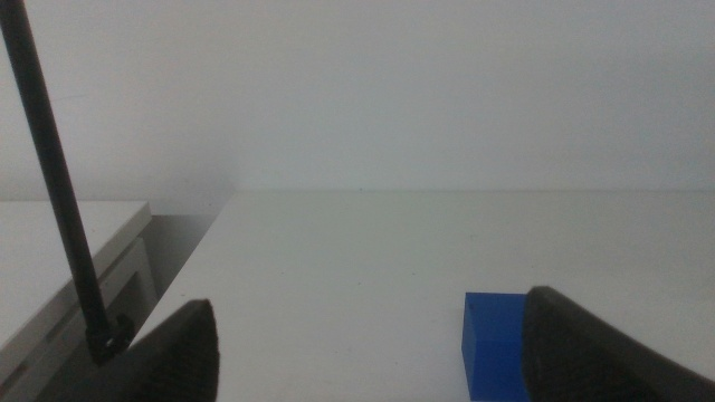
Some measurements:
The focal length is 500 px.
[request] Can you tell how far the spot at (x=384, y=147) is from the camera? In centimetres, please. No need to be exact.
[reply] 64 cm
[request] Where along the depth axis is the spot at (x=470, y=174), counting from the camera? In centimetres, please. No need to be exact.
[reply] 65 cm
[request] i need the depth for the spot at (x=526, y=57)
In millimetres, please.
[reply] 579 mm
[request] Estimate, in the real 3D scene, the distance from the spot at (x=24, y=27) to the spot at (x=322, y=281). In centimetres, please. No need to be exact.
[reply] 31 cm
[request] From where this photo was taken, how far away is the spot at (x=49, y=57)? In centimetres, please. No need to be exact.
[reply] 61 cm
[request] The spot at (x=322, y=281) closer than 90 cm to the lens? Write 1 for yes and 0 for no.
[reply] 1
